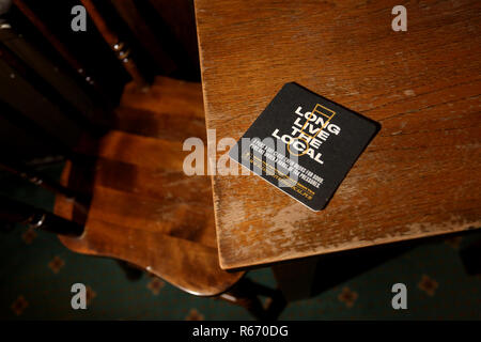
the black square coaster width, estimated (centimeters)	10.1
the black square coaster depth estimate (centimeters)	31.7
